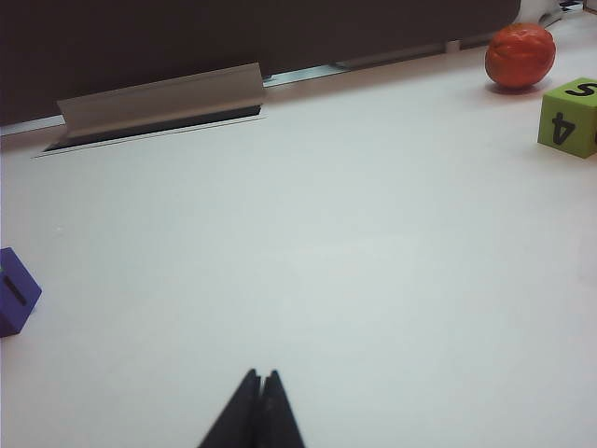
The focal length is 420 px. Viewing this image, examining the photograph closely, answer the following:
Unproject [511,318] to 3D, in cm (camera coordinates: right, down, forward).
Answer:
(12.6, 5.8, 25.8)

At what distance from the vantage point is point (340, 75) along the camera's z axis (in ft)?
2.407

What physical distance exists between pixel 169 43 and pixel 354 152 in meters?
0.427

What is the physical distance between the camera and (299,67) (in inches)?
28.75

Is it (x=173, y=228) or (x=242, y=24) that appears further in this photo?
(x=242, y=24)

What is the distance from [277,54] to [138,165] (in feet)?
1.011

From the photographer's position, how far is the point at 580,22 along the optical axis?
0.713m

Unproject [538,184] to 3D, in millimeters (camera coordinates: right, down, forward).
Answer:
(201, -33, 365)

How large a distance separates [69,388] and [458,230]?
0.300 meters

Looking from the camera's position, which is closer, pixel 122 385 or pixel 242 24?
pixel 122 385

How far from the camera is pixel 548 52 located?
492 mm

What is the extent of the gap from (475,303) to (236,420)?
0.229 metres

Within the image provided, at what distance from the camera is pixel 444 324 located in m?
0.264

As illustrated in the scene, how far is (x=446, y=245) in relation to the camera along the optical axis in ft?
1.059

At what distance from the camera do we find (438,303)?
10.96 inches

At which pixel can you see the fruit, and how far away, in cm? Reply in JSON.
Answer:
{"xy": [520, 55], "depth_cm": 49.4}

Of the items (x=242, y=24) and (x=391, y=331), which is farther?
(x=242, y=24)

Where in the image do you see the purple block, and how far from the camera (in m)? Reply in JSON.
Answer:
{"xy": [15, 301], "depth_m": 0.341}

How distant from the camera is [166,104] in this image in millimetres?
737
